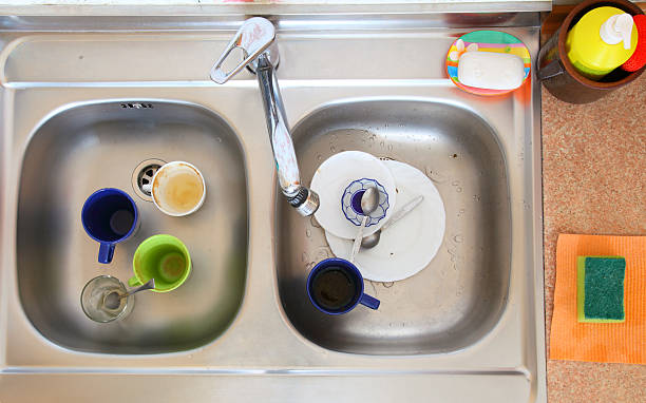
What is the true 3D distance from the green scouring sponge located at 600,289 to the yellow plastic container located at 601,41? Use a full sentence.
Answer:
The distance separating the green scouring sponge located at 600,289 and the yellow plastic container located at 601,41 is roughly 31.2 centimetres.
Could you estimate how far the yellow plastic container is from the camera? Use a full sentence.
Answer:
The yellow plastic container lies at roughly 56.3 centimetres from the camera.
Tell me the width of the soap dish located at 486,45 in the real world. Use a full sentence.
Answer:
The physical width of the soap dish located at 486,45 comes out to 11.5 centimetres.
Does the white plate located at 403,233 surpass 30 centimetres in width? Reply YES or NO.
Answer:
NO
